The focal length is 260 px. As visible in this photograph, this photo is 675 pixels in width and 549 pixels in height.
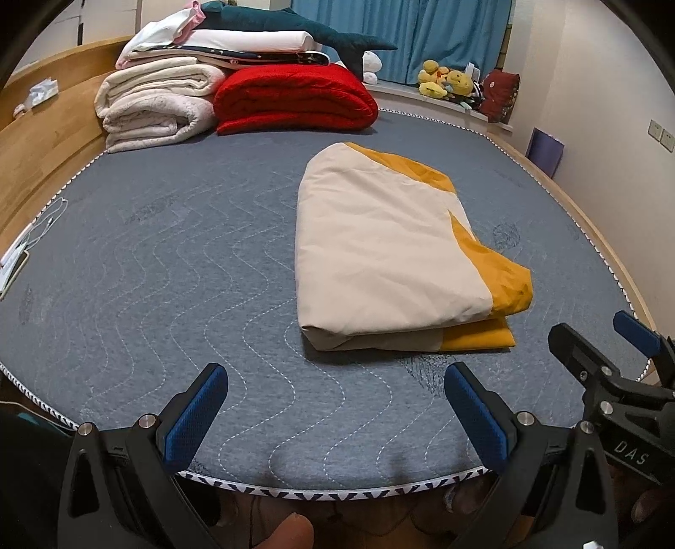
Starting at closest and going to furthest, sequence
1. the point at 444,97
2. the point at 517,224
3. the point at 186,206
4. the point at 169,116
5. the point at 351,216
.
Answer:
the point at 351,216, the point at 186,206, the point at 517,224, the point at 169,116, the point at 444,97

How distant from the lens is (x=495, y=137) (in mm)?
1128

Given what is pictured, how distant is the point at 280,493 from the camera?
0.182 meters

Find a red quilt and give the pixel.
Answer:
[291, 96]

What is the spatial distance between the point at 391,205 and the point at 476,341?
0.218m

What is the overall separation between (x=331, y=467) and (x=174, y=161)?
32.82 inches

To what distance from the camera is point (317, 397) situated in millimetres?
253

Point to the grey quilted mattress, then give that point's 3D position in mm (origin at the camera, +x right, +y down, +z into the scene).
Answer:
(168, 261), at (-269, -38, 353)

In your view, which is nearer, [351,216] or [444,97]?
[351,216]

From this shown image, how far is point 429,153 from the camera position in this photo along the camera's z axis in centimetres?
79.1

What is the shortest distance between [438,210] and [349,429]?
32.9cm

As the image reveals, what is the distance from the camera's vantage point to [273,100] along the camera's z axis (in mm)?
692

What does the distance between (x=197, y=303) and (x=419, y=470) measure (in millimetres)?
335

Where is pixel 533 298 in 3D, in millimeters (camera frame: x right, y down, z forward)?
(366, 25, 378)

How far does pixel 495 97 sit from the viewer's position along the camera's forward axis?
99.8 centimetres

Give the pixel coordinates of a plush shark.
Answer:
[281,20]

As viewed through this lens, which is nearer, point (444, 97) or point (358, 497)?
point (358, 497)

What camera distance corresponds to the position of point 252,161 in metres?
0.606

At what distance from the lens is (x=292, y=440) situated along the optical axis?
0.720 feet

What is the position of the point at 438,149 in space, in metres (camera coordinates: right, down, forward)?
(0.386, -0.516, 0.833)

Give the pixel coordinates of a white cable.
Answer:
(37, 228)
